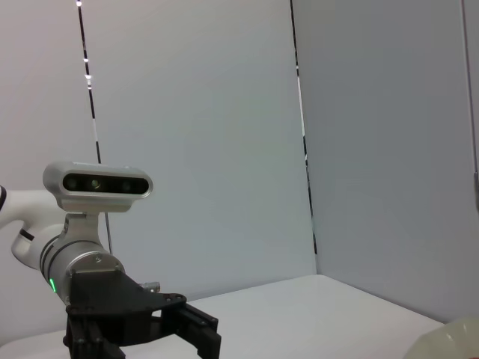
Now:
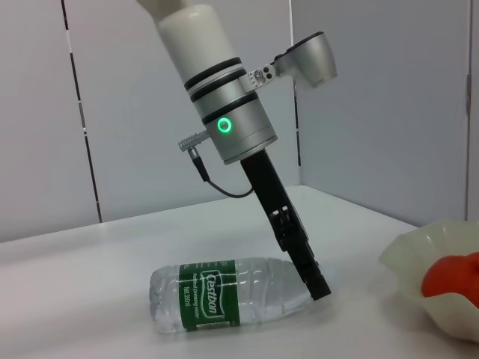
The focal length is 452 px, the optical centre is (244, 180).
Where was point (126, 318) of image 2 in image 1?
out of view
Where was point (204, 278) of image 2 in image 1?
out of view
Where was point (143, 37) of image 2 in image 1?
[165, 137]
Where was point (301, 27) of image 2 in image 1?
[311, 124]
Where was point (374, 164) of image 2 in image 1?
[390, 255]
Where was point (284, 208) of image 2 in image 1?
moved
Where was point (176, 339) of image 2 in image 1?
out of view
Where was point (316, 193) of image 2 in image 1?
[334, 283]
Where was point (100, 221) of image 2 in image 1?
hidden
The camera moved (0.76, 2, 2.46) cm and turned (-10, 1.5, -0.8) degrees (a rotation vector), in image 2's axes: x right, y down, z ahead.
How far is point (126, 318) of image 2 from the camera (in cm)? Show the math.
Match in image 1: out of view, so can't triangulate
Depth ~ 47.1 cm
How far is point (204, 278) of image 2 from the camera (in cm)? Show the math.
Match in image 1: out of view, so can't triangulate
Depth ~ 42.0 cm
